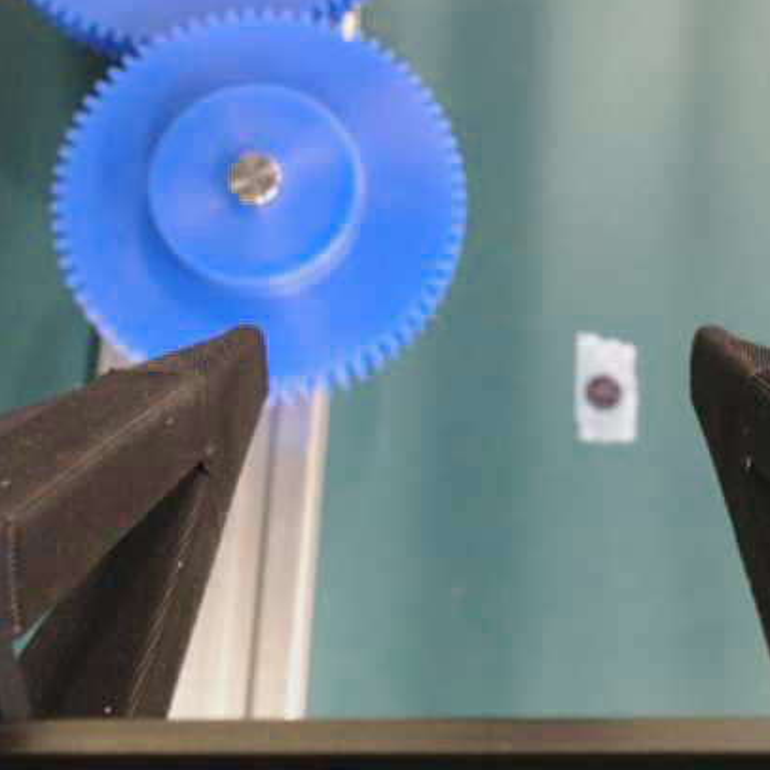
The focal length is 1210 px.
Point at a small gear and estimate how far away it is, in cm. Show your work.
Position in the image: (262, 167)
Endpoints: (65, 146), (459, 253)
Apparent span = sqrt((459 - 65)**2 + (253 - 146)**2) = 408 px
True span ~ 10.4 cm
Depth = focal length * true span / apparent span = 1210 * 10.4 / 408 = 30.8 cm
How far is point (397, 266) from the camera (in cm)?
30.0
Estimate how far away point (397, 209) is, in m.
0.303
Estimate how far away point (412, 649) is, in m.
0.341
